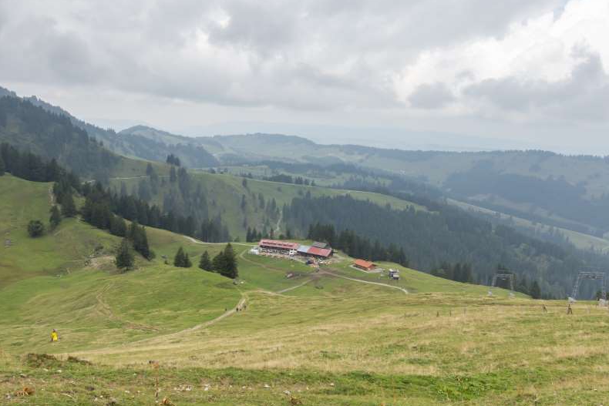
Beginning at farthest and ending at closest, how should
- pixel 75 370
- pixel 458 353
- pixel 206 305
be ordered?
pixel 206 305 → pixel 458 353 → pixel 75 370

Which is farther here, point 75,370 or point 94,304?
point 94,304

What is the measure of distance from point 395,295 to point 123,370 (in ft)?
206

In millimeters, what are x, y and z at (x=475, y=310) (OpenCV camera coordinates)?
(22616, 14321, 53207)

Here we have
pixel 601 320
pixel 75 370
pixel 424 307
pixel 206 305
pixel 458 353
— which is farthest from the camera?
pixel 206 305

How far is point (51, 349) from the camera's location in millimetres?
48221

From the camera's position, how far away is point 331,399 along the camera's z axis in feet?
70.5

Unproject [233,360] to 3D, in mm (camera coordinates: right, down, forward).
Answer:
(-5097, 11522, 29267)

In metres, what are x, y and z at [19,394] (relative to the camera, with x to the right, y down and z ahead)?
(-11.73, 7.92, 16.72)

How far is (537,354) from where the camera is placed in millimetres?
29268

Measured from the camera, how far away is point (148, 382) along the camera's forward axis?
2169cm

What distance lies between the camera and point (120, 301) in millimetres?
73280

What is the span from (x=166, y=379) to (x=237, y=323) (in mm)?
36824

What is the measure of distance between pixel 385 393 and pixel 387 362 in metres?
5.73

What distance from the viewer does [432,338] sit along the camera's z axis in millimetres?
35125

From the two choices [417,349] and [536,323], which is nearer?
[417,349]

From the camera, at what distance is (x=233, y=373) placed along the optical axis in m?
24.7

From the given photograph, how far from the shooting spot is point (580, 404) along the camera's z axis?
1863cm

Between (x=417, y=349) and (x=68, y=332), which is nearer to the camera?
(x=417, y=349)

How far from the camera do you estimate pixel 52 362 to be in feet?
74.6

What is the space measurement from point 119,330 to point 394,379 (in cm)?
4711

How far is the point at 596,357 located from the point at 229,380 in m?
25.3

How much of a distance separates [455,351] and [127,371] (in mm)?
23334
